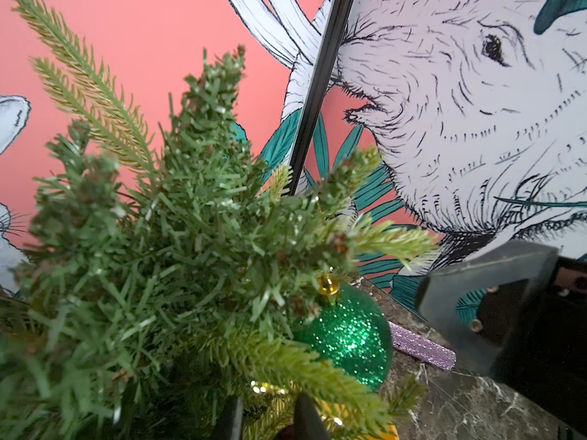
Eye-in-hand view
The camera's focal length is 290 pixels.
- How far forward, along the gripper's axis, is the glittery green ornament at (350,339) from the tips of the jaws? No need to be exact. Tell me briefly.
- Around 39 mm to go.
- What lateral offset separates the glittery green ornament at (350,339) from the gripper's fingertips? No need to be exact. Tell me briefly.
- 39 mm right or so.
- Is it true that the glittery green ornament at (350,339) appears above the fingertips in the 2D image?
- Yes.
